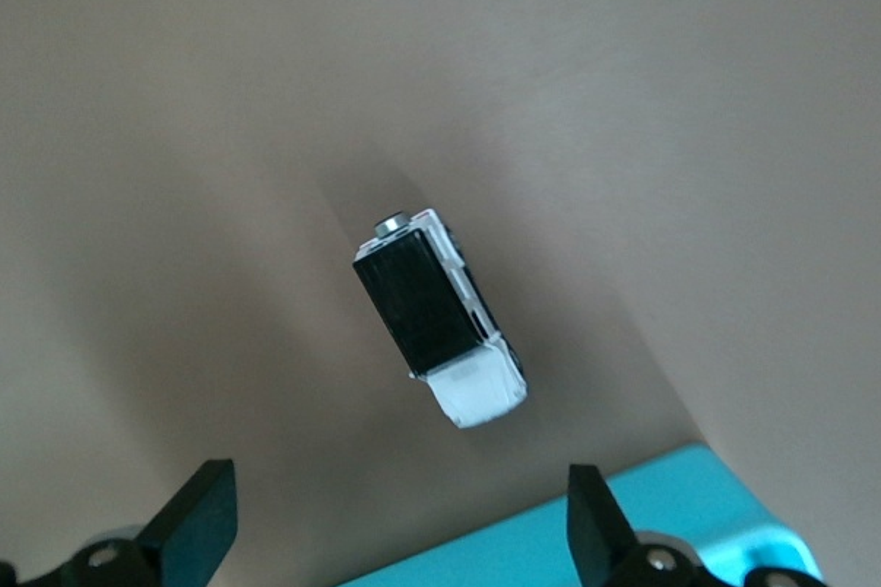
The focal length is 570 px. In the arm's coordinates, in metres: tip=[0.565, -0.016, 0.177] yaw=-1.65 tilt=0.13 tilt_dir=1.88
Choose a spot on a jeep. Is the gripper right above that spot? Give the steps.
Jeep: pixel (437, 316)
Where the gripper would land: (452, 345)
Error right in the image ≈ -0.008 m
Error up in the image ≈ 0.016 m
Image right, in the arm's axes = (cos(yaw), sin(yaw)) = (cos(-1.65), sin(-1.65)) = (-0.079, -0.997)
Image up, in the arm's axes = (-sin(yaw), cos(yaw)) = (0.997, -0.079)
Move = error right × image right + error up × image up = -0.008 × (-0.079, -0.997) + 0.016 × (0.997, -0.079) = (0.017, 0.007) m
Target = tip + move = (0.565, -0.016) + (0.017, 0.007) = (0.582, -0.009) m
Length of the move = √(0.017² + 0.007²) = 0.018 m
Lined up (within 0.02 m)? 0.018 < 0.02, so yes
